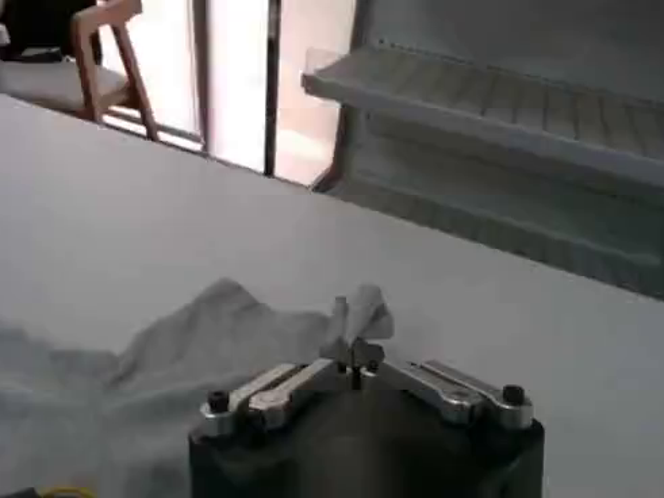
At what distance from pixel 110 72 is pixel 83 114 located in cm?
29.4

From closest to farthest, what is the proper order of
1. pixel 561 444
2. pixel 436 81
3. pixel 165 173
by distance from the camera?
pixel 561 444, pixel 165 173, pixel 436 81

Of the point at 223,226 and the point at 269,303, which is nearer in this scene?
the point at 269,303

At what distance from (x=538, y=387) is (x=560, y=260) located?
984 mm

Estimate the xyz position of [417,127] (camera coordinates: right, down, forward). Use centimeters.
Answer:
(23.2, -32.9, 122.1)

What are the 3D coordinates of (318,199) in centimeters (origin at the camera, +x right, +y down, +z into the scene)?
(-1.2, -4.3, 38.9)

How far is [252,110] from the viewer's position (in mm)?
1710

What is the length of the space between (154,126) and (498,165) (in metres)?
1.18

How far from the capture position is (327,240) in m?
0.34

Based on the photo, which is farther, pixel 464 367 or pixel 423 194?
pixel 423 194

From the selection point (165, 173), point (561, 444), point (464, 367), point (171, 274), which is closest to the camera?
point (561, 444)

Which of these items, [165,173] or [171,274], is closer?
[171,274]

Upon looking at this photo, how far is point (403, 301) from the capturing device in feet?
0.96

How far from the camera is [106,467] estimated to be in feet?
0.61

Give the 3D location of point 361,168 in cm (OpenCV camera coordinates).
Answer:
(8.9, -24.0, 134.4)

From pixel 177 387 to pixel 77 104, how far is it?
1413 mm

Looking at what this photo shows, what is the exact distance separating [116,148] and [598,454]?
44.3cm

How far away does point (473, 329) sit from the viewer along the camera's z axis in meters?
0.28

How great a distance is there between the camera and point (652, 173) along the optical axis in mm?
745

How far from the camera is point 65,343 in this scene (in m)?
0.24

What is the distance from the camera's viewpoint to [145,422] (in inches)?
8.04

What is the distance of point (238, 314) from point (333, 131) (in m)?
1.37

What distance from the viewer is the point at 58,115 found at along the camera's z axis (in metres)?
0.47
